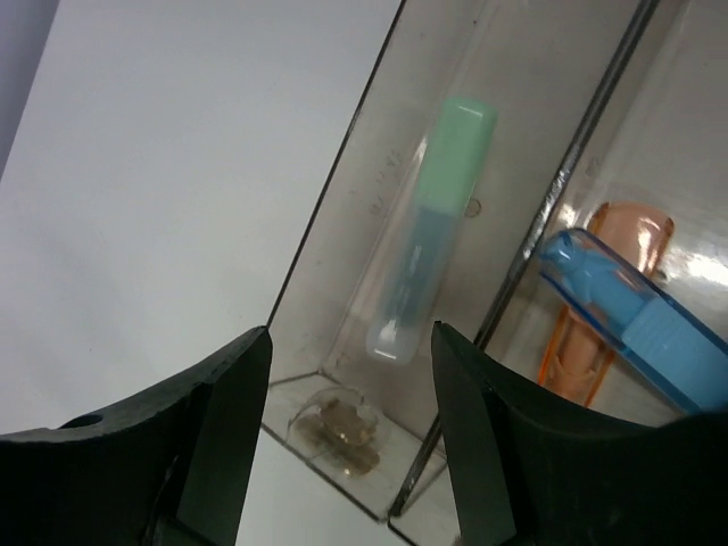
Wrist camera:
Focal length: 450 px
Give an estimate of the overall length of the green marker.
A: 13 cm
B: 18 cm
C: 36 cm
D: 25 cm
A: 13 cm
